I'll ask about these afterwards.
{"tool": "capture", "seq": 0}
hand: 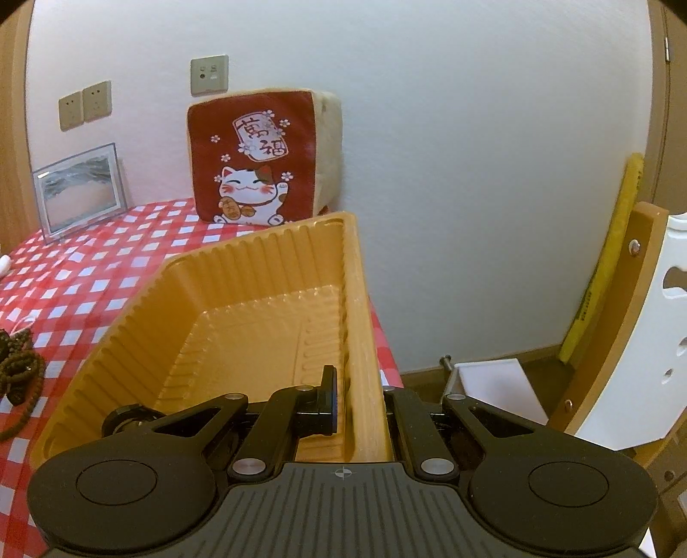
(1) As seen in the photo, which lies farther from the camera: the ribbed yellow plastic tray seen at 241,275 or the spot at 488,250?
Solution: spot at 488,250
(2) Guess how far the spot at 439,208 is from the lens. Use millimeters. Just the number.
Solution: 814
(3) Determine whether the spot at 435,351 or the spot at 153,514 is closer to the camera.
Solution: spot at 153,514
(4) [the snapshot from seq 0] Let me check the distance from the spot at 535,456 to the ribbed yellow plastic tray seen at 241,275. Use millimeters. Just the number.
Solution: 282
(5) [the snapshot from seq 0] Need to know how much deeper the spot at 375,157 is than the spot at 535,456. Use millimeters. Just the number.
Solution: 659
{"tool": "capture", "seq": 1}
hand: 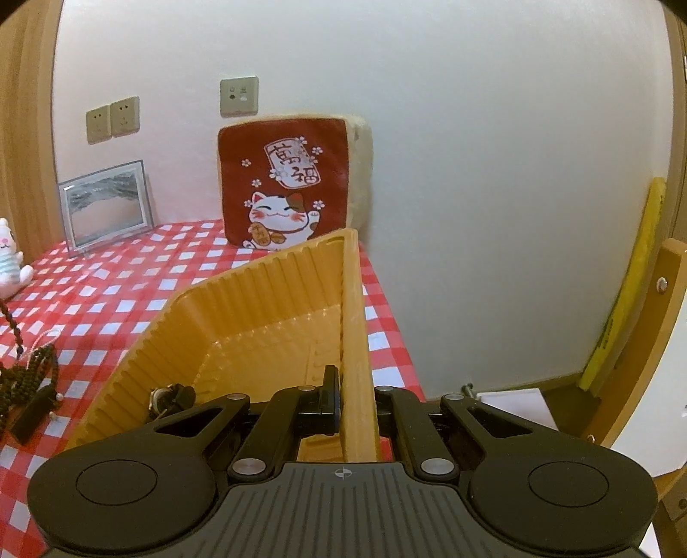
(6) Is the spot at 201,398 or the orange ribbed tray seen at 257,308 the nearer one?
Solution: spot at 201,398
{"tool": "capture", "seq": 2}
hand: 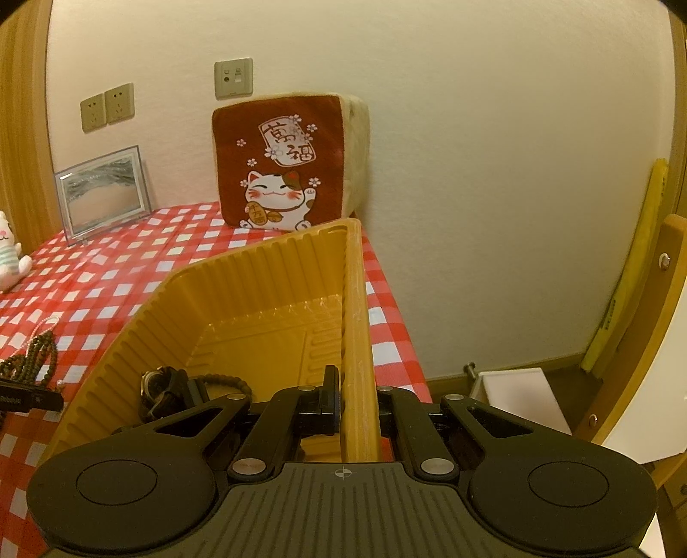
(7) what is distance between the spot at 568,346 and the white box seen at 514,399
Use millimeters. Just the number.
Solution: 725
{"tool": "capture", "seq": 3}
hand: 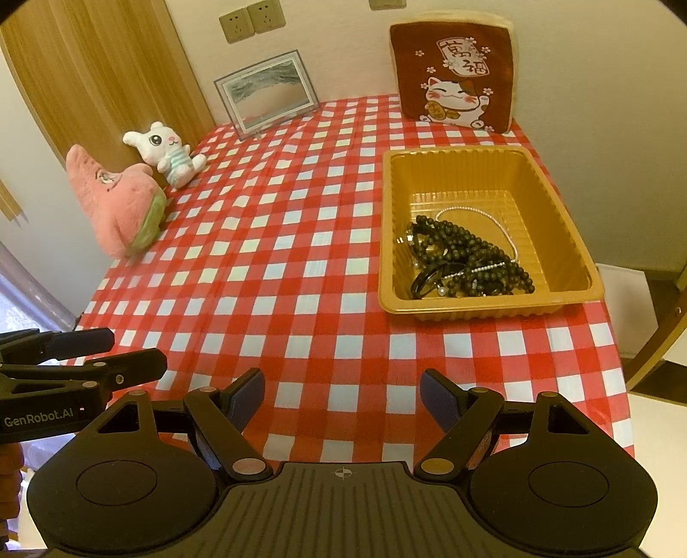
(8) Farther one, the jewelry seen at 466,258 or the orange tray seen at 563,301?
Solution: jewelry
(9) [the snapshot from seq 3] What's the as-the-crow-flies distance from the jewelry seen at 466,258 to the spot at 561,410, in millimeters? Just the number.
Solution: 259
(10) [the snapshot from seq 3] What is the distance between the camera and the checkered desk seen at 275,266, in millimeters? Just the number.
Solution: 411
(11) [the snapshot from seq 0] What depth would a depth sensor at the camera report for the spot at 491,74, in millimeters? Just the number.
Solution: 612
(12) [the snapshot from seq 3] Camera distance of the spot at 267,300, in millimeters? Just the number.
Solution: 378
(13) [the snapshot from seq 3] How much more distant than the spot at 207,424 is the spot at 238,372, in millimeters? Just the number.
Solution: 253
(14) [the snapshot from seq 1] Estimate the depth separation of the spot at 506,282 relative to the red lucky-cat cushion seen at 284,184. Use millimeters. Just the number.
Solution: 416
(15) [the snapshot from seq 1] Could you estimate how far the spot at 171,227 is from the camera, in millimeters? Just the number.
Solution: 650
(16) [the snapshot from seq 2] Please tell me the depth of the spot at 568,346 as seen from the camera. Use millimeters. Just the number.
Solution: 1172
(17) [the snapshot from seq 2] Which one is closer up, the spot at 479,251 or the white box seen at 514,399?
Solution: white box seen at 514,399
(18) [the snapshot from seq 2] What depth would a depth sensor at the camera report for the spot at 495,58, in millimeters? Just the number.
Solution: 552
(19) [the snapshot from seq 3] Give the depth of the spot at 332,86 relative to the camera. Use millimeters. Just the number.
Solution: 707
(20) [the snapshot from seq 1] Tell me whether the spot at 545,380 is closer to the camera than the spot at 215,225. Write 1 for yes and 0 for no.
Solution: 0
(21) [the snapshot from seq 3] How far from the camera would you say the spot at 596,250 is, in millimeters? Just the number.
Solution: 979
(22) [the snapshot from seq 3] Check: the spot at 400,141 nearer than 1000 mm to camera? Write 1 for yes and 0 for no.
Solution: 1
